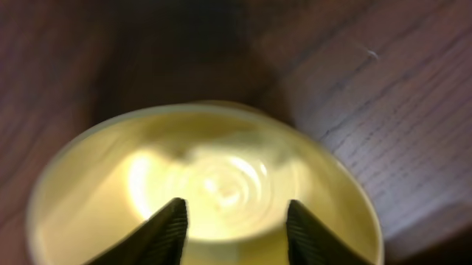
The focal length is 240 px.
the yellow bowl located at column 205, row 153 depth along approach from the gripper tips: 3 centimetres.
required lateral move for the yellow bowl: Left.
